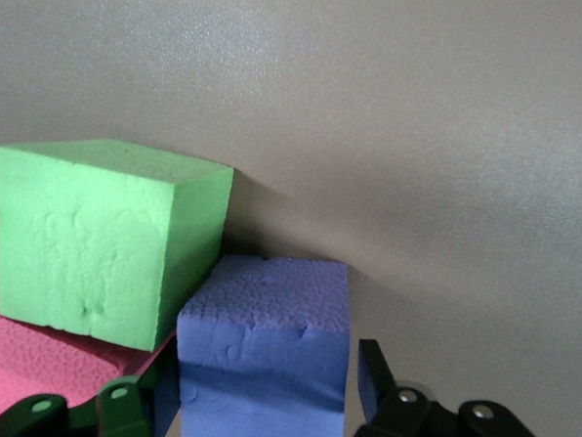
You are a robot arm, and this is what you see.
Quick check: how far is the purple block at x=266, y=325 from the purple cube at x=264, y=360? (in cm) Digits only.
1.3

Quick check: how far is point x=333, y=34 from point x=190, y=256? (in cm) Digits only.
10.5

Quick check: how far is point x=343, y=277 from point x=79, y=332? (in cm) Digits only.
10.2

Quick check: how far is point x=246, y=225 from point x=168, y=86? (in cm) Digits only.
7.0

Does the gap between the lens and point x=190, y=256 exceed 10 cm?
yes

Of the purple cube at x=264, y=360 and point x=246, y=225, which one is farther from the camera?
point x=246, y=225

